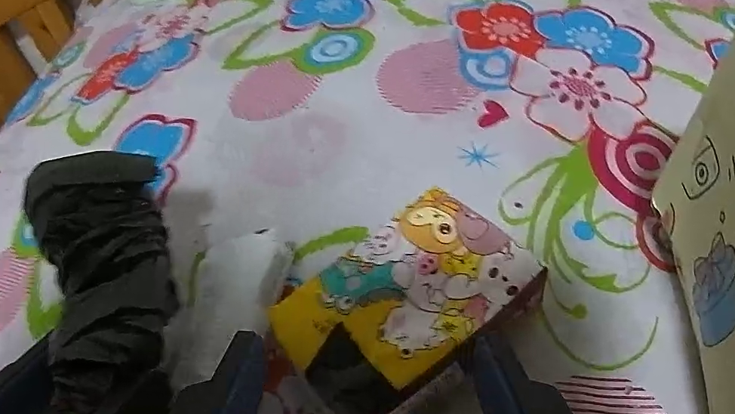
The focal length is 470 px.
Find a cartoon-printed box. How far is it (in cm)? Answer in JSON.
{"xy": [373, 332], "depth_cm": 11.7}
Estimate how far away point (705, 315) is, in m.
0.110
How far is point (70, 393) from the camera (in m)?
0.100
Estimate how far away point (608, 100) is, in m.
0.195
